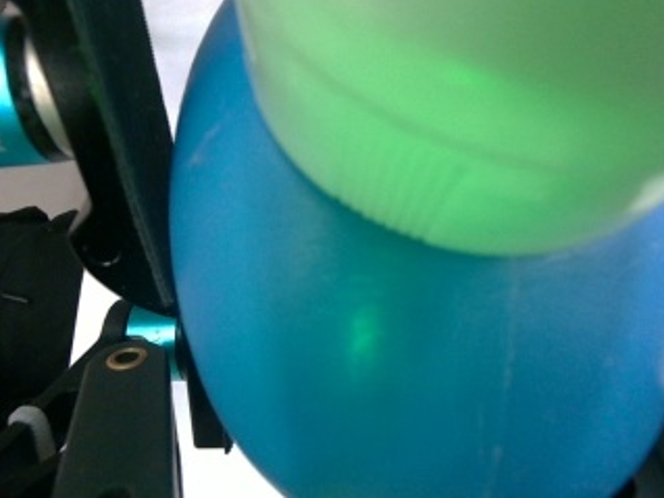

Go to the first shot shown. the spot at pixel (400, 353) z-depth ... 0.058 m.
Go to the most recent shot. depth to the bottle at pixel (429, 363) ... 0.058 m.
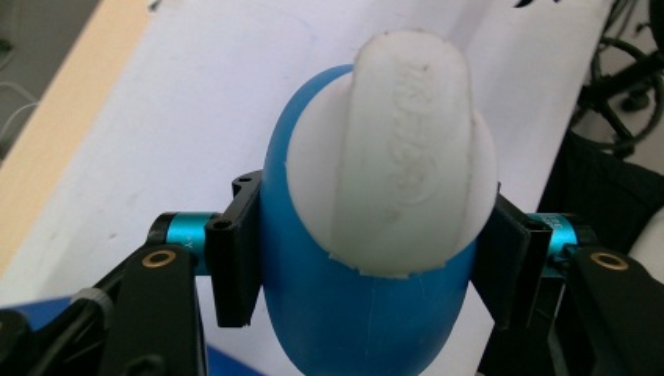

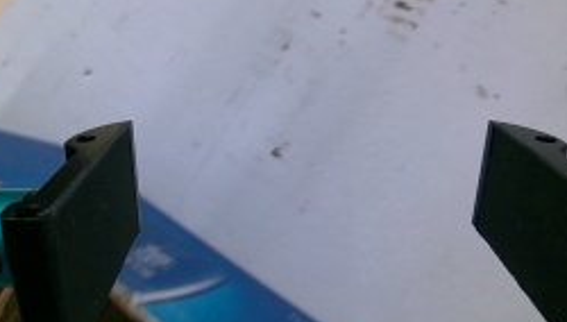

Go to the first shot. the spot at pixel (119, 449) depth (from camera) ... 0.060 m.
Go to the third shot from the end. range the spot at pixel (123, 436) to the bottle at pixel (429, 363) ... 0.044 m.
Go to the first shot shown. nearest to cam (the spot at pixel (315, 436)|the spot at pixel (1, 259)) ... The spot at pixel (315, 436).
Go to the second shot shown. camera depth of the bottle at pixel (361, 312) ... 0.078 m.
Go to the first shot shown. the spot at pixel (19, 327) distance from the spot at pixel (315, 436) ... 0.358 m.
